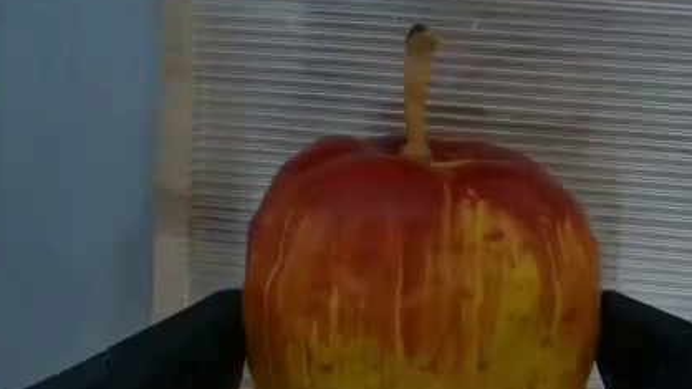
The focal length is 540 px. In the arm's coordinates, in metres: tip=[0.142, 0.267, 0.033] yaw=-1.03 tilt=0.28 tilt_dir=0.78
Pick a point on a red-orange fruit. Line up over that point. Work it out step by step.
Red-orange fruit: pixel (419, 345)
Where the gripper would land: (430, 320)
Error right in the picture: about -0.002 m
Error up in the picture: about 0.003 m
Picture right, in the arm's axes = (cos(yaw), sin(yaw)) = (cos(-1.03), sin(-1.03)) = (0.515, -0.857)
Picture up, in the arm's axes = (-sin(yaw), cos(yaw)) = (0.857, 0.515)
Move = error right * picture right + error up * picture up = -0.002 * (0.515, -0.857) + 0.003 * (0.857, 0.515) = (0.002, 0.003) m
New position = tip + move = (0.142, 0.267) + (0.002, 0.003) = (0.144, 0.270) m
Distance to move = sqrt(0.002^2 + 0.003^2) = 0.004 m
Already lined up (within 0.02 m)? 0.004 < 0.02, so yes
